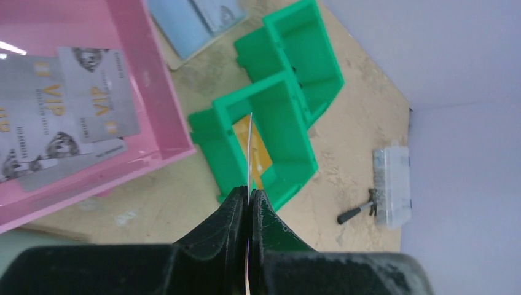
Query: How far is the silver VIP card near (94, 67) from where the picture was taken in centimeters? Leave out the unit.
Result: 24.8
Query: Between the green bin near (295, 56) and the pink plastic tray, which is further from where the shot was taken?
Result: green bin
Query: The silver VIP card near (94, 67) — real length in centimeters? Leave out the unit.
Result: 8.5
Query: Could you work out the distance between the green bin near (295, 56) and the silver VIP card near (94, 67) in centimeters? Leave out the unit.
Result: 29.6
